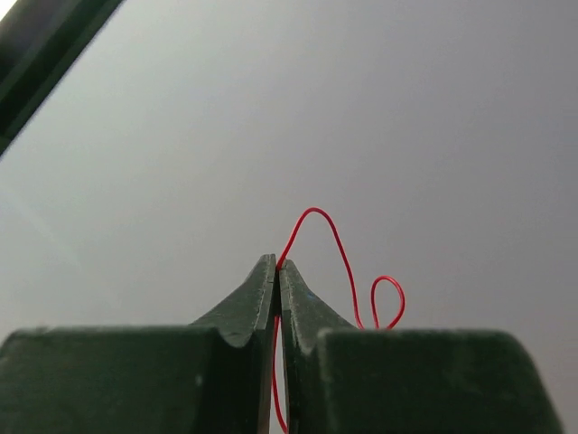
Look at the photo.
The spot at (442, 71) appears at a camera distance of 43.9cm.
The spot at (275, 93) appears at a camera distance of 47.6cm.
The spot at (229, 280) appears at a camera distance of 45.9cm.
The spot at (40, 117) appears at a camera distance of 55.7cm.
